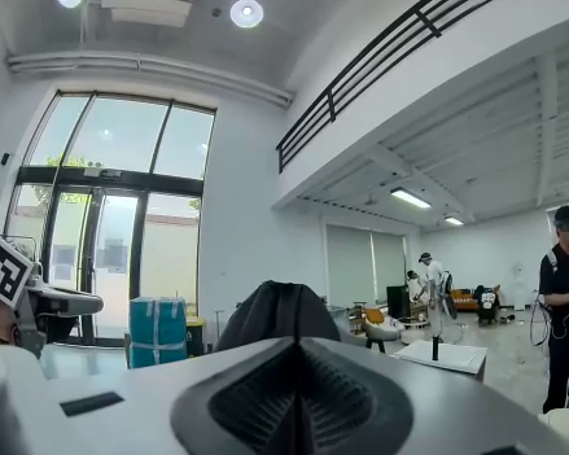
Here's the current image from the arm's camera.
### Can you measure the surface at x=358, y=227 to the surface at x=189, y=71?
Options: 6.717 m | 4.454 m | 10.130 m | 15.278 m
4.454 m

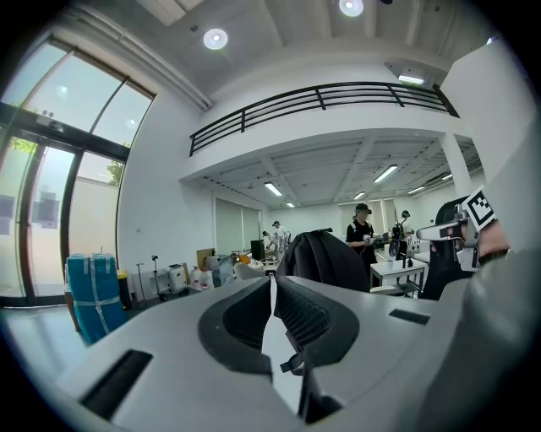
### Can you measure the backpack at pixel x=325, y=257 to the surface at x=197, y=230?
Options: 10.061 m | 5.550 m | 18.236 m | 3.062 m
3.062 m

